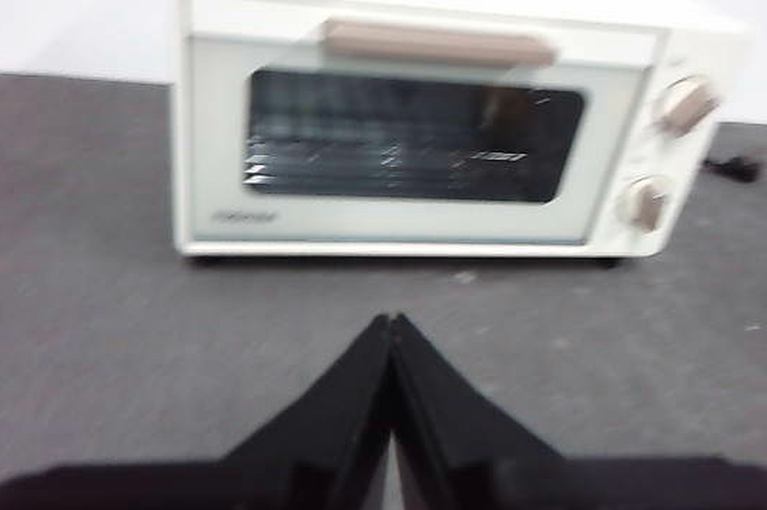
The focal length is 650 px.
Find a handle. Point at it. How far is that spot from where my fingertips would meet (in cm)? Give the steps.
Where the fingertips would meet: at (395, 361), depth ~ 12.3 cm
Handle: at (348, 37), depth ~ 35.4 cm
Ahead = object depth - fingertip depth = 35.4 - 12.3 = 23.1 cm
Right of the fingertips ~ -2.4 cm
Down from the fingertips ~ -12.2 cm
Distance = sqrt(ahead**2 + right**2 + down**2) = sqrt(23.1**2 + (-2.4)**2 + (-12.2)**2) = 26.2 cm
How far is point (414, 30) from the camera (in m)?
0.365
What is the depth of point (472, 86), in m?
0.404
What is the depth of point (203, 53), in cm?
36.2
